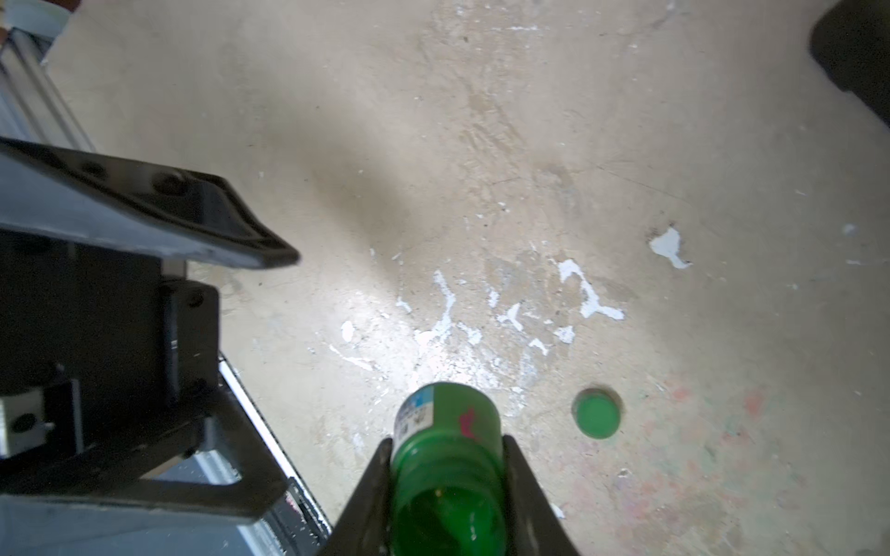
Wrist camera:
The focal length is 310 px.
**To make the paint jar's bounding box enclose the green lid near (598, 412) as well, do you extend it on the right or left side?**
Right

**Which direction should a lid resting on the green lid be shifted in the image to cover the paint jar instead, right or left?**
Left

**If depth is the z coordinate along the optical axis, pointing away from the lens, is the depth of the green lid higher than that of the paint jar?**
Yes

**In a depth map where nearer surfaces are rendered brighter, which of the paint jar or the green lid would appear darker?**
The green lid

